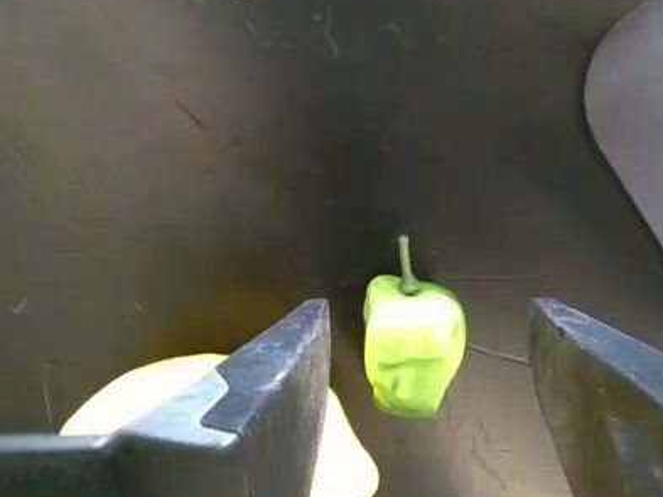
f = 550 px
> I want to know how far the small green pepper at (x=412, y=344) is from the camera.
I'd estimate 5.2 inches.
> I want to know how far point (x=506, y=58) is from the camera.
I'd estimate 5.7 inches.
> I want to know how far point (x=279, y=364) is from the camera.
I'd estimate 3.0 inches.
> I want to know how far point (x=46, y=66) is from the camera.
I'd estimate 5.6 inches.
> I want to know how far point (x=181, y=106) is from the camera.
I'd estimate 5.7 inches.
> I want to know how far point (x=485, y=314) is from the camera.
I'd estimate 6.2 inches.
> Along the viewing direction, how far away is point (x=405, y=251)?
Roughly 5.9 inches from the viewpoint.
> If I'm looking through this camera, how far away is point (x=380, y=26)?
Estimated at 5.6 inches.
